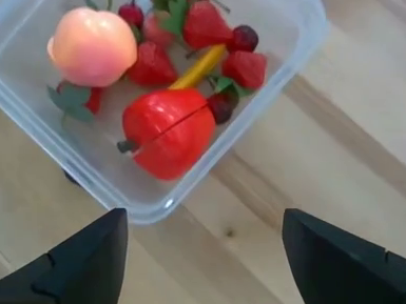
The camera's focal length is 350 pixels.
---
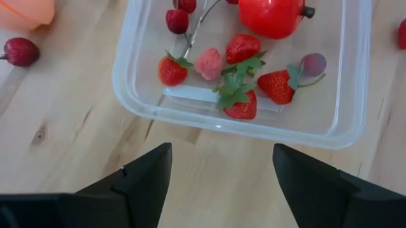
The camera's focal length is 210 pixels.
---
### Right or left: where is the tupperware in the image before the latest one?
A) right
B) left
A

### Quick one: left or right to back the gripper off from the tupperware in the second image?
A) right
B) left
B

